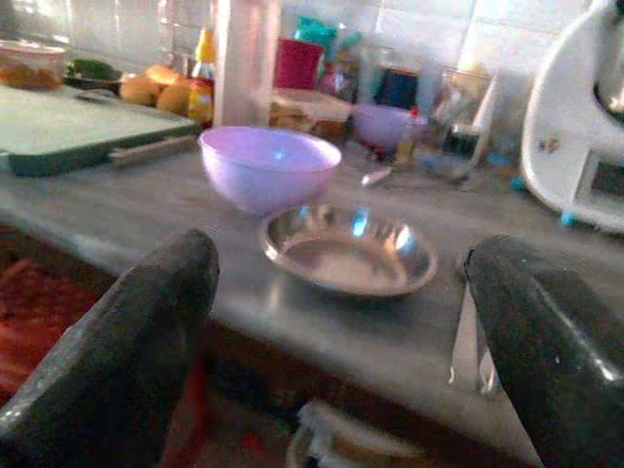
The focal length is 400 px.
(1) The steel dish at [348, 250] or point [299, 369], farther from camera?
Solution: steel dish at [348, 250]
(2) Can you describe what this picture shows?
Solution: A slightly blurry view of a cluttered kitchen counter with a shiny metal dish, a lilac bowl, a cutting board, bottles and containers against a tiled wall, framed by two dark gripper fingers.
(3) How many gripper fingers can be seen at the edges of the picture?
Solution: Two gripper fingers are visible, one on each side.
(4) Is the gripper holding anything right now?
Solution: No, the gripper's jaws are open and there is nothing between them in its grasp.
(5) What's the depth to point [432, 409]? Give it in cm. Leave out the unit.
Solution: 22.7
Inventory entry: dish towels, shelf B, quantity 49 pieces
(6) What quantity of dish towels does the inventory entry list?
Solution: The entry lists 49 pieces.
